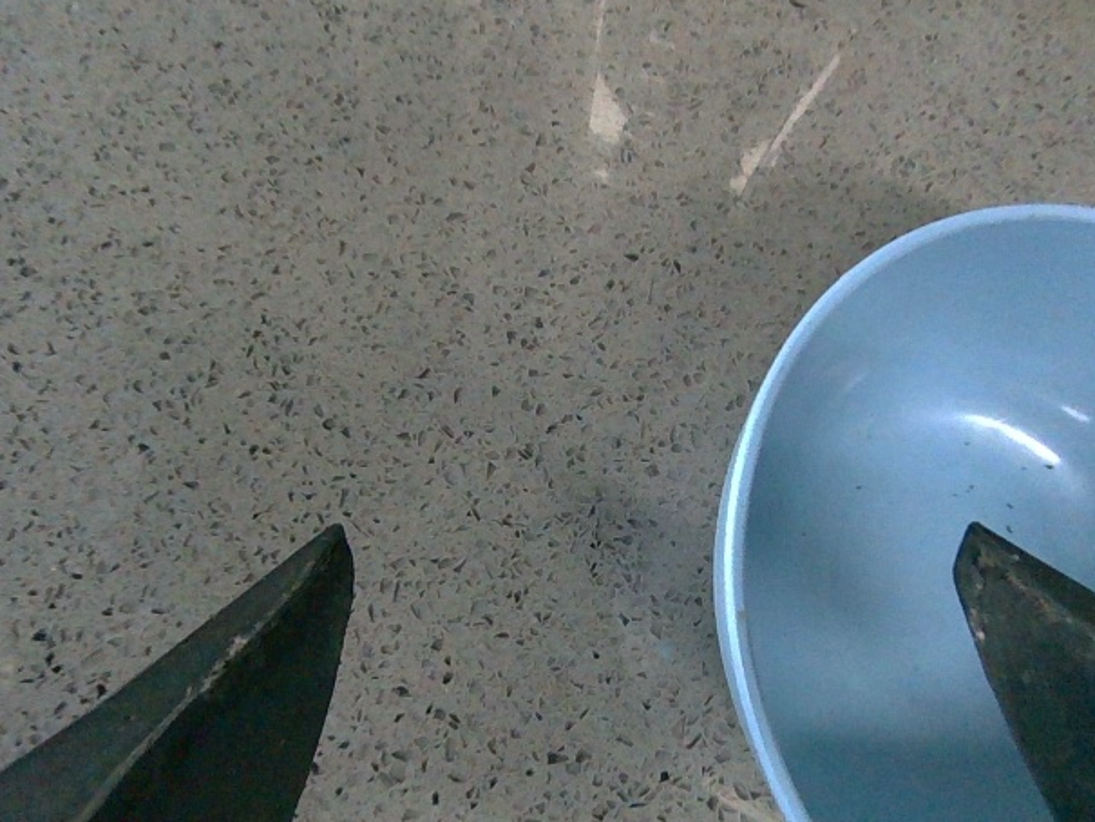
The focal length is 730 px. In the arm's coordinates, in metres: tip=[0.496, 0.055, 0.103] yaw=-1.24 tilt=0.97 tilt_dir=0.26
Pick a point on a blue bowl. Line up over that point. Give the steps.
Blue bowl: at (971, 379)
Where the gripper would land: (588, 612)
Offset right in the image: about 0.091 m
Offset up in the image: about 0.055 m
Image right, in the arm's axes = (cos(yaw), sin(yaw)) = (cos(-1.24), sin(-1.24)) = (0.325, -0.946)
Image up, in the arm's axes = (-sin(yaw), cos(yaw)) = (0.946, 0.325)
Move = offset right * image right + offset up * image up = 0.091 * (0.325, -0.946) + 0.055 * (0.946, 0.325) = (0.082, -0.068) m
New position = tip + move = (0.496, 0.055) + (0.082, -0.068) = (0.578, -0.013) m
Length of the move = sqrt(0.082^2 + (-0.068)^2) = 0.107 m
Already lined up (within 0.02 m)? 0.107 >= 0.02, so no
